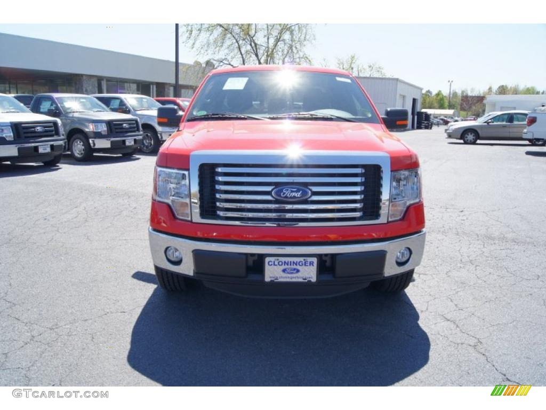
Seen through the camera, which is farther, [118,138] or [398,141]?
[118,138]

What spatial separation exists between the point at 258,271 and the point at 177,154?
0.96 m

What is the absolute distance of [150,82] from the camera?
138ft

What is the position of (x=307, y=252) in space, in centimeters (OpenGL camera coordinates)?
(22, -30, -285)

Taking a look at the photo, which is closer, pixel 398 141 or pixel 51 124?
pixel 398 141

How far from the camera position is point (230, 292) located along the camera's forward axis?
122 inches

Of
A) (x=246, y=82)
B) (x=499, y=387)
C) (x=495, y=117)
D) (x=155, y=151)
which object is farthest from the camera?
(x=495, y=117)

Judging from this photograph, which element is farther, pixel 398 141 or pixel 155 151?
pixel 155 151

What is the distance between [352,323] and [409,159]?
1.29m

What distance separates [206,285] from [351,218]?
1.12 m

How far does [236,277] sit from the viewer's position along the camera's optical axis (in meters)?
2.89

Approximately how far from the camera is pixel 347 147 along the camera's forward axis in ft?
9.88

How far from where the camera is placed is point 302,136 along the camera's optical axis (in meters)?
3.17

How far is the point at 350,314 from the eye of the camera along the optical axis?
139 inches

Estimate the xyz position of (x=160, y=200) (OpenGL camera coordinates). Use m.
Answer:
(-0.79, 0.03, -3.11)

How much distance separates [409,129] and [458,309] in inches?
1681

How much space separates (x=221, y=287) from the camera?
3.10 metres

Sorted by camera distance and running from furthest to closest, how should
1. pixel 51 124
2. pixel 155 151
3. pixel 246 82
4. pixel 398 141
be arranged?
pixel 155 151
pixel 51 124
pixel 246 82
pixel 398 141

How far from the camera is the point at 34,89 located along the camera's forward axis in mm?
38844

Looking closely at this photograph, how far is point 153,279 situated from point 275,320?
1361mm

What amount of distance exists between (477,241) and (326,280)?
330cm

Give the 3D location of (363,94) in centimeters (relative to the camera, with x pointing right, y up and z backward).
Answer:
(93, 114, -459)

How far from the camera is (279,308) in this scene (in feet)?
11.9
